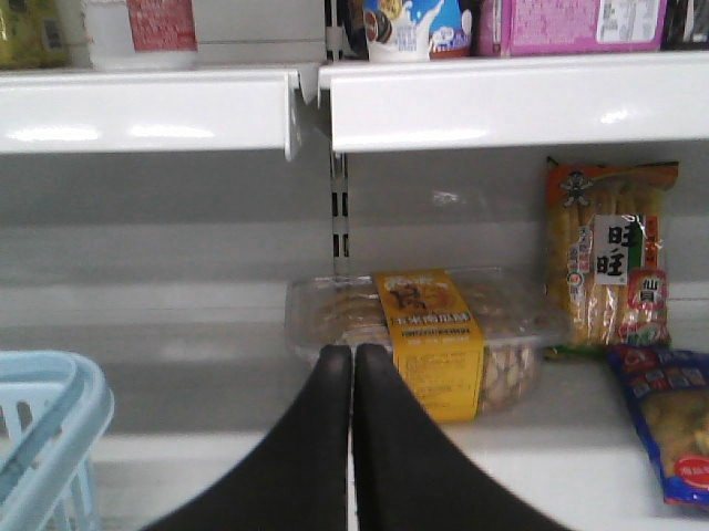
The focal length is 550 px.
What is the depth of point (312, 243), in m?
0.64
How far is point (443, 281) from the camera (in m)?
0.53
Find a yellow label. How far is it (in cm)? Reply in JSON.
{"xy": [434, 331], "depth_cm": 44.2}
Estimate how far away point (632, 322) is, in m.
0.56
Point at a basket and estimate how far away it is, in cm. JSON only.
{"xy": [33, 486], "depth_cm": 23.4}
